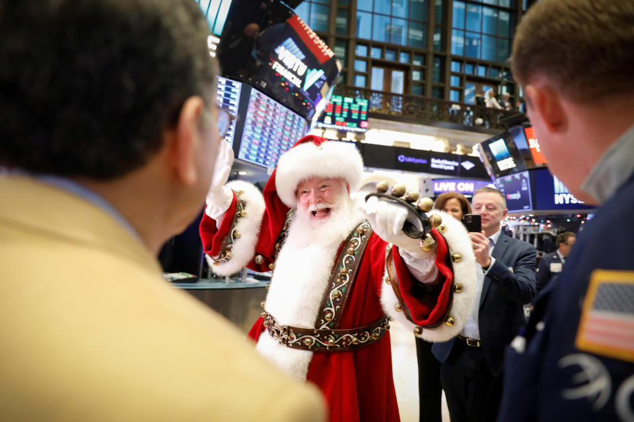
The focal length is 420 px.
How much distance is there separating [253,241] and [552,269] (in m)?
3.85

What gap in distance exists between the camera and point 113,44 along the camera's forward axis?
1.51ft

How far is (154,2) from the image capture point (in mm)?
491

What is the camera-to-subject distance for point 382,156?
11.3 metres

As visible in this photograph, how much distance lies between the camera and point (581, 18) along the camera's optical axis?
62cm

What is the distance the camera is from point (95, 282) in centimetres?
42

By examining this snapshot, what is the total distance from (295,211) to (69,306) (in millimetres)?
1839

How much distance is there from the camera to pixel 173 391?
1.27 feet

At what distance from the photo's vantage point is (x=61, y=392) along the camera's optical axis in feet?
1.21

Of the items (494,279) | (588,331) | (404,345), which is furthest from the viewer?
(404,345)

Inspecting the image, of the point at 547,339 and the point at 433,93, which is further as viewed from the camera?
the point at 433,93

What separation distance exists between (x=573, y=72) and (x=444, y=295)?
0.98 m

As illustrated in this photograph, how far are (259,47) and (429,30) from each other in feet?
46.5

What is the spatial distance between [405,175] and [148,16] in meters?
11.6

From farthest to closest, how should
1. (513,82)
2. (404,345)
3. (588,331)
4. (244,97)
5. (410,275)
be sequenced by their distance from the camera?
(513,82)
(404,345)
(244,97)
(410,275)
(588,331)

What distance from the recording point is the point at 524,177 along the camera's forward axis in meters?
7.78

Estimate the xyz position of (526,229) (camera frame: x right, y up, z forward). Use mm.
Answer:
(4827, -435, 9602)

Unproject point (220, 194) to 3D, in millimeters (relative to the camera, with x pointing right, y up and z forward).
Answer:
(-488, 82, 2098)

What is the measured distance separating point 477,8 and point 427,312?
18.7m

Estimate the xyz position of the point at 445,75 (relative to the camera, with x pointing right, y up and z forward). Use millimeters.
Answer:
(4967, 5248, 16078)

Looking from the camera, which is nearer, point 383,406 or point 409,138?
point 383,406

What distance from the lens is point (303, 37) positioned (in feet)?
15.1

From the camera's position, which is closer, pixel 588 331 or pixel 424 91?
pixel 588 331
